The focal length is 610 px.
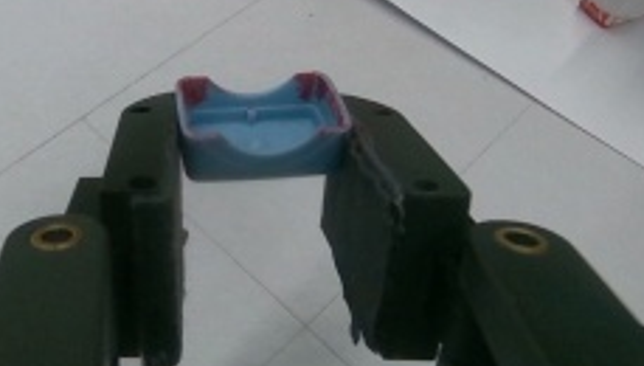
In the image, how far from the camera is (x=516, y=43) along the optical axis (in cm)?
21.0

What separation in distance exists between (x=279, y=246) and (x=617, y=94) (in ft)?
0.376

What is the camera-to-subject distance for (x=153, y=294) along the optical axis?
0.256 ft

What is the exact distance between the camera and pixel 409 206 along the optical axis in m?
0.081

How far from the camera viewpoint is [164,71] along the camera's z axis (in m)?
0.190

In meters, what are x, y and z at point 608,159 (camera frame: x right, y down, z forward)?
(0.079, -0.006, 0.187)

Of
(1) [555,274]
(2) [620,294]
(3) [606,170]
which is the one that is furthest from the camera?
(3) [606,170]

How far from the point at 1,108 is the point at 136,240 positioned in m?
0.128

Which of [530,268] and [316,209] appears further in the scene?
[316,209]

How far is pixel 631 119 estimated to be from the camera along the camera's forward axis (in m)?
0.195

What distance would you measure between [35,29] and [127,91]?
0.045m

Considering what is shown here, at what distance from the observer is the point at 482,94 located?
0.197m

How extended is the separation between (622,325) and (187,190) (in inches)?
4.72

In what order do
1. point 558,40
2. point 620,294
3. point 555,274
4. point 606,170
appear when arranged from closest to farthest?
1. point 555,274
2. point 620,294
3. point 606,170
4. point 558,40

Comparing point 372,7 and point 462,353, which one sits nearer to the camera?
point 462,353

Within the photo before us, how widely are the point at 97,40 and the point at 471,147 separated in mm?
123

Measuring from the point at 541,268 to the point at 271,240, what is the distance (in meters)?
0.092

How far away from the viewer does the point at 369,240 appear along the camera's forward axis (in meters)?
0.090

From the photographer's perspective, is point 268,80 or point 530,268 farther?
point 268,80

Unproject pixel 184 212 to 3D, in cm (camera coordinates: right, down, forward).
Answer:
(-3.7, 0.8, 16.2)

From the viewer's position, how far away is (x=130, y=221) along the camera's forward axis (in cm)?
7.5

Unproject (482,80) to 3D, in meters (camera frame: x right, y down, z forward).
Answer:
(0.048, -0.031, 0.201)

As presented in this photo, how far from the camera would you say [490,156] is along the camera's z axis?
0.183 m
